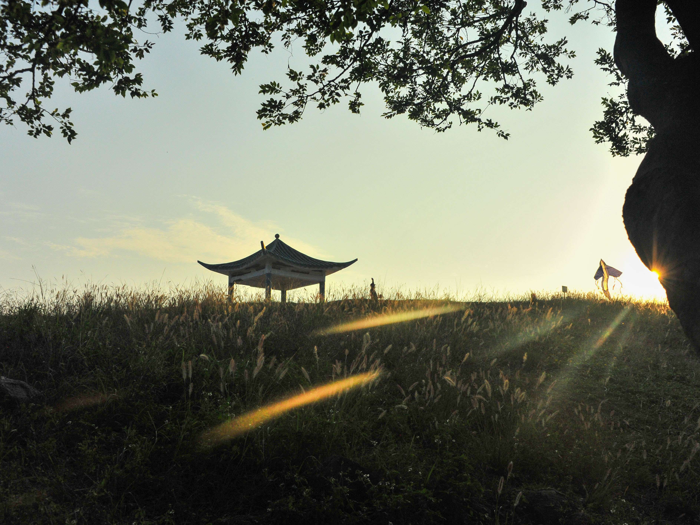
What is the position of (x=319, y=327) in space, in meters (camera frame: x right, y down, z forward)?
(-0.45, 0.99, 6.73)

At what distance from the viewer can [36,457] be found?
2964 mm

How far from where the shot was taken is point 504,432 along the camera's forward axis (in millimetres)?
4247

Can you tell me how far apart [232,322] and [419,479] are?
150 inches

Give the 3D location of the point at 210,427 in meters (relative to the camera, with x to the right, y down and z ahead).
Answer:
(-1.05, 1.25, 3.36)

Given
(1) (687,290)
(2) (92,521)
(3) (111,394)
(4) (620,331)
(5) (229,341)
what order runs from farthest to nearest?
(4) (620,331), (5) (229,341), (3) (111,394), (1) (687,290), (2) (92,521)

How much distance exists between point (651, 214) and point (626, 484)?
93.9 inches

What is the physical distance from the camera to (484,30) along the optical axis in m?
7.44

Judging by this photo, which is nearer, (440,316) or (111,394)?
(111,394)

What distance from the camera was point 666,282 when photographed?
3.19 metres

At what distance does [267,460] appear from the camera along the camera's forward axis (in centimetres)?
309

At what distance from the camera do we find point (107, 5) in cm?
335

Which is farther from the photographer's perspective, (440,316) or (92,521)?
(440,316)

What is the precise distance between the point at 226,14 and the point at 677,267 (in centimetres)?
461

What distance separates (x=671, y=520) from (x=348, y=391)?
2.78m

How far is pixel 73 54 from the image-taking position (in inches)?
190

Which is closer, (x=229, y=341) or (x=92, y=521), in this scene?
(x=92, y=521)

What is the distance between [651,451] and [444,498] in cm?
306

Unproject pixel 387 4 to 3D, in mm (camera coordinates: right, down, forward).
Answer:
(315, -2167, 3722)

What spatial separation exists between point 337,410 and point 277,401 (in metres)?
0.54

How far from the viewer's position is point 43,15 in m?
3.91

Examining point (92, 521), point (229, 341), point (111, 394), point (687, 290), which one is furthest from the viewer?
point (229, 341)

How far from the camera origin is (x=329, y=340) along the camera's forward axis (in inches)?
244
